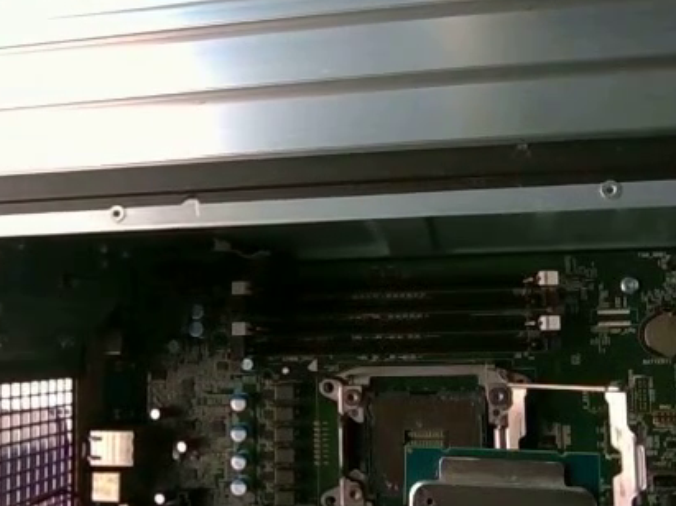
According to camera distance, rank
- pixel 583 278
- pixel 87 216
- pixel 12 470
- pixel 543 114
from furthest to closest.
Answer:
pixel 543 114 → pixel 583 278 → pixel 12 470 → pixel 87 216

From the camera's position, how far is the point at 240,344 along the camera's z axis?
31.9 centimetres

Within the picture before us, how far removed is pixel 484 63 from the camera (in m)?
0.346

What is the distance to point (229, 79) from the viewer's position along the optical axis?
374 mm

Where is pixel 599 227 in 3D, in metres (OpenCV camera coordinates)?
(0.104, -0.010, 0.256)

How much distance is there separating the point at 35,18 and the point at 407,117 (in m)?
0.238

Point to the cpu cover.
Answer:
(620, 487)

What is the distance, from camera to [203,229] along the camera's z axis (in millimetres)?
193

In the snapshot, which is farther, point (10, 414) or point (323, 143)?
point (323, 143)

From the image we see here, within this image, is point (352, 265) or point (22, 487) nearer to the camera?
point (22, 487)

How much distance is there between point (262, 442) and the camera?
32.5 centimetres

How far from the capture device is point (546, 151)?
0.171m

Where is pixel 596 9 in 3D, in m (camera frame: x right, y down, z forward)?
(0.134, -0.127, 0.337)

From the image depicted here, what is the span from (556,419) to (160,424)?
198 mm

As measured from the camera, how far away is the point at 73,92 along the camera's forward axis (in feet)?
1.292

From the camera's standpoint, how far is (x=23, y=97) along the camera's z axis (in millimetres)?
401

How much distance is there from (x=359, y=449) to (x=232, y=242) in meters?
0.117

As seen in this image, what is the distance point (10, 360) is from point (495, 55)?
27.4 centimetres
